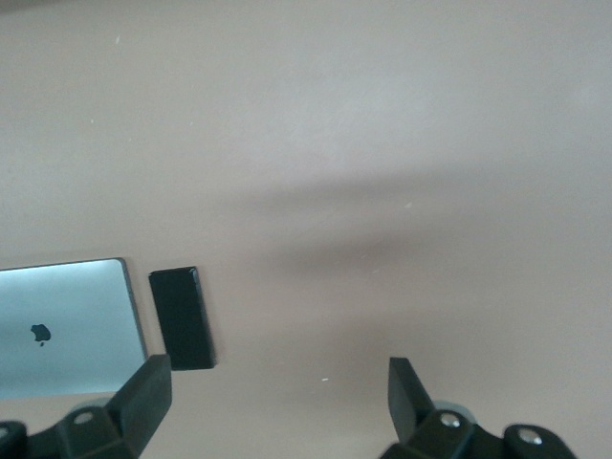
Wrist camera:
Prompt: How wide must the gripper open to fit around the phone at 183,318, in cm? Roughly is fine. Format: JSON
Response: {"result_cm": 7}

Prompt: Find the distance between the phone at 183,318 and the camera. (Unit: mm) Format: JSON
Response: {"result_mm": 543}

